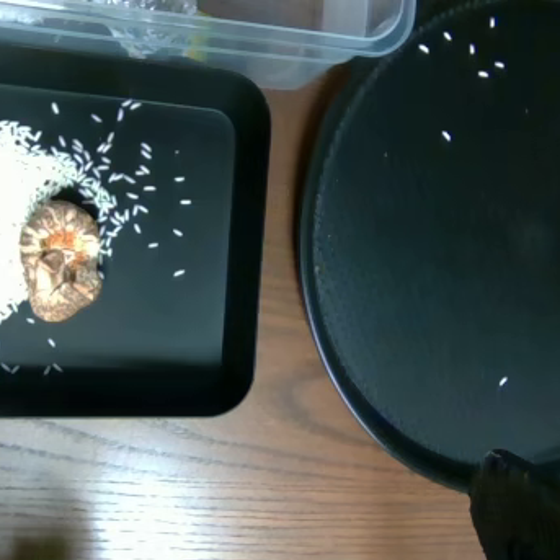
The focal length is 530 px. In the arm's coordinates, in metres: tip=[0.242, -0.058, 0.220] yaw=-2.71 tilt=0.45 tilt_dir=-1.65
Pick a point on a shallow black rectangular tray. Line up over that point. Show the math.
Shallow black rectangular tray: at (157, 348)
Spot straight below the gripper: (135, 323)
Gap right in the picture: about 0.013 m
Gap up in the picture: about -0.016 m
Picture right, in the arm's axes = (cos(yaw), sin(yaw)) = (cos(-2.71), sin(-2.71)) = (-0.908, -0.418)
Picture up, in the arm's axes = (-sin(yaw), cos(yaw)) = (0.418, -0.908)
Move = gap right * picture right + gap up * picture up = 0.013 * (-0.908, -0.418) + (-0.016) * (0.418, -0.908) = (-0.018, 0.009) m
Target = tip + move = (0.242, -0.058) + (-0.018, 0.009) = (0.224, -0.049) m
Length of the move = sqrt((-0.018)^2 + 0.009^2) = 0.02012 m
Lined up to begin with (within 0.02 m)? 0.02012 >= 0.02, so no
